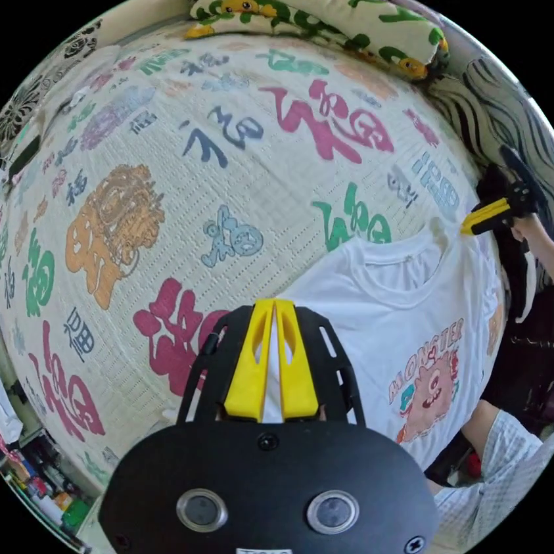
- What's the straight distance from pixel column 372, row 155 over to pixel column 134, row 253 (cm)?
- Roughly 36.8 centimeters in a straight line.
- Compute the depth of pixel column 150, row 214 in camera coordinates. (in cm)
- It's 18.7 centimeters away.
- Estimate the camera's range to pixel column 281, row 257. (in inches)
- 8.1 inches, roughly.
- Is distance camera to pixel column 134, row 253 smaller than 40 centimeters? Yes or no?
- Yes
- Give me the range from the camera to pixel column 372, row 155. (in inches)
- I'd estimate 9.4 inches.
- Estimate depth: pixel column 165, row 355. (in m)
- About 0.180 meters from the camera.
